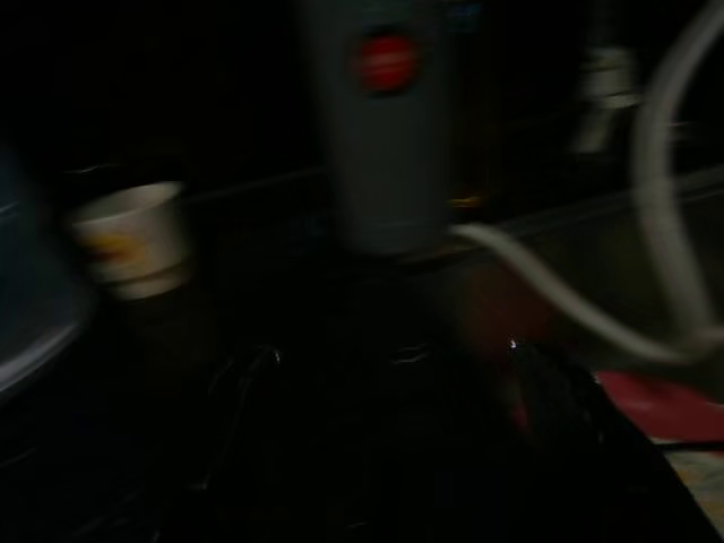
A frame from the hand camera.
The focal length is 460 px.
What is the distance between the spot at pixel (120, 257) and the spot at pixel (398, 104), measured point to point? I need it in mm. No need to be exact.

262 mm.

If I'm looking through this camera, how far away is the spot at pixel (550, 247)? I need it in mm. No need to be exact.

458 mm.

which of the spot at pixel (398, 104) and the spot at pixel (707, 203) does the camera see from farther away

The spot at pixel (707, 203).

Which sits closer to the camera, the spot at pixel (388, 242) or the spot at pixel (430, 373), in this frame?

The spot at pixel (430, 373).

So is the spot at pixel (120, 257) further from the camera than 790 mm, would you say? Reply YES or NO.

NO.

